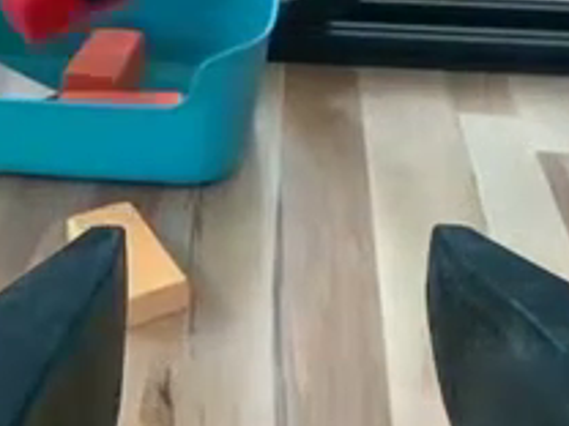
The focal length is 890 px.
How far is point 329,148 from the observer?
46.4 cm

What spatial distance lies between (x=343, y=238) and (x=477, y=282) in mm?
308

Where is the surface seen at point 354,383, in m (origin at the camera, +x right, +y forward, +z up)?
(0.024, 0.334, -0.061)

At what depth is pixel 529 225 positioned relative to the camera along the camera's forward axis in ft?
1.37

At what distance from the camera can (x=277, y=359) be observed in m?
0.34

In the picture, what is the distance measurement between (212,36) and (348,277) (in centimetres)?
18.8

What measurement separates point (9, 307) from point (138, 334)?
27.0 centimetres

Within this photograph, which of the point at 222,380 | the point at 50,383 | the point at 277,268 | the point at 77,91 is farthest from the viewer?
the point at 77,91

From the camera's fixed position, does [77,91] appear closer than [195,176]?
No

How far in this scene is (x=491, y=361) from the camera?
93mm

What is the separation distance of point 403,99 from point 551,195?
0.354ft

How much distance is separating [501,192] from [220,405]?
19.0cm

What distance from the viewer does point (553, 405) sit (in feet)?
0.27

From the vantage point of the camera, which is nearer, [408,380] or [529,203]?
[408,380]

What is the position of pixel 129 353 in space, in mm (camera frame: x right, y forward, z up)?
(-59, 338, -52)

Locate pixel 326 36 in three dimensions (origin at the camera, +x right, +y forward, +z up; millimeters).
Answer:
(25, 535, 107)

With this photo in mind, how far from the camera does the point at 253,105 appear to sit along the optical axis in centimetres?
41.5

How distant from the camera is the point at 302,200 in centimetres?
42.4

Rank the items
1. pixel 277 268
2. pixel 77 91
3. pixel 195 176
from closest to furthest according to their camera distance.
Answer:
pixel 277 268
pixel 195 176
pixel 77 91

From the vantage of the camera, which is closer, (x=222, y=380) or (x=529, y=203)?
(x=222, y=380)

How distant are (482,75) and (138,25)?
20.8cm

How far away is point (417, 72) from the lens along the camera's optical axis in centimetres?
54.0

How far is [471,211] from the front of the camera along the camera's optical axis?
425 millimetres
